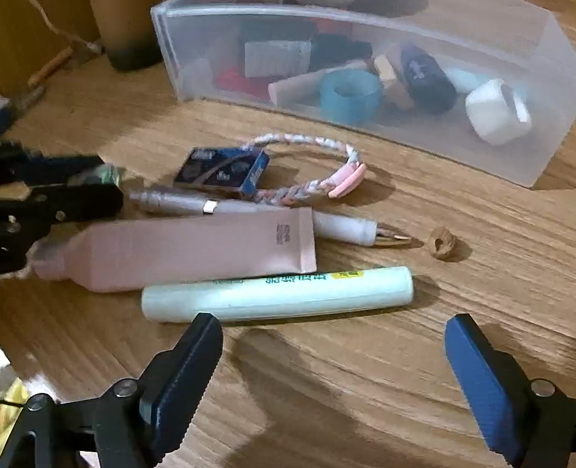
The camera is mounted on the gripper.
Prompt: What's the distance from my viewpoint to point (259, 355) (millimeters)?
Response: About 125 mm.

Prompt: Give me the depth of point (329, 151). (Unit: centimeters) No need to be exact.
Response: It's about 19 cm away.

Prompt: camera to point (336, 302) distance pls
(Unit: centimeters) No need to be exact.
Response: Around 12 cm.

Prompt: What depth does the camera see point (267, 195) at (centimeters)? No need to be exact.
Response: The camera is 16 cm from point (267, 195).

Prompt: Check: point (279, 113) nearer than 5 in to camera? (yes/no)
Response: no

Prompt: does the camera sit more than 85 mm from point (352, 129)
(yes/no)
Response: yes

